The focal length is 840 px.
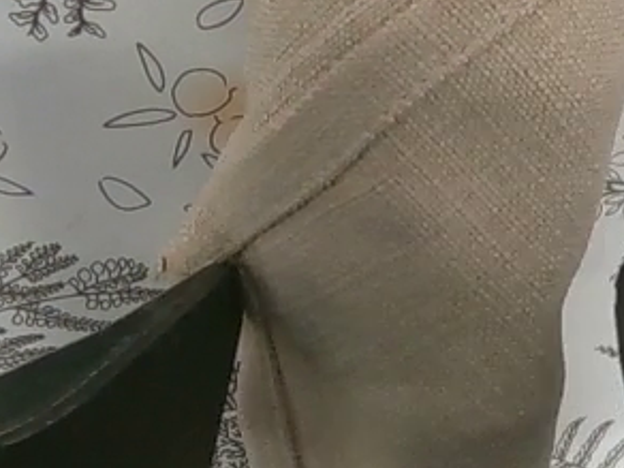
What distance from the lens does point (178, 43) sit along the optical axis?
0.144 metres

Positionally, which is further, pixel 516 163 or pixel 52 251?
pixel 52 251

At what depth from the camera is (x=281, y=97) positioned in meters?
0.120

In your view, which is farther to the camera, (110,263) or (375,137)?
(110,263)

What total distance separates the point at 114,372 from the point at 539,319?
0.065 meters

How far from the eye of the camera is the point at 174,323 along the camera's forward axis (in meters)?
0.116

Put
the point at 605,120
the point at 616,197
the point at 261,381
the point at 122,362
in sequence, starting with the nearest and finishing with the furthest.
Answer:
the point at 122,362 → the point at 605,120 → the point at 261,381 → the point at 616,197

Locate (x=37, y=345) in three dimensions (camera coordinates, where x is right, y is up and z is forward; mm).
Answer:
(-49, -20, 162)

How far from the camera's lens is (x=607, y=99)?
11.9 cm

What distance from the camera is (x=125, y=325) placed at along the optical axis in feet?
0.378

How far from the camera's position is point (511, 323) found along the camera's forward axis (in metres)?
0.128

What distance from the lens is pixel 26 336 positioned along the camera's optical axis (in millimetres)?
161

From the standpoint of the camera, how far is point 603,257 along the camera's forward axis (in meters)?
0.175

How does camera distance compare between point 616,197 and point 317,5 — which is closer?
point 317,5

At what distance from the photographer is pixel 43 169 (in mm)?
149

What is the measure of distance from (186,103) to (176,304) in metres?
0.041

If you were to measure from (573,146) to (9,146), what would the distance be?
92 mm

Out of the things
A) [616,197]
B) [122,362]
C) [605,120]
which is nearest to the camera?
[122,362]

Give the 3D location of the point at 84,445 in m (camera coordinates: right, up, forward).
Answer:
(-0.022, -0.021, 0.089)

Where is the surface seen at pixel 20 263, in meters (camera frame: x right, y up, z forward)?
(-0.050, -0.005, 0.155)

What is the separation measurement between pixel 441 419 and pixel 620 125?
0.072 meters
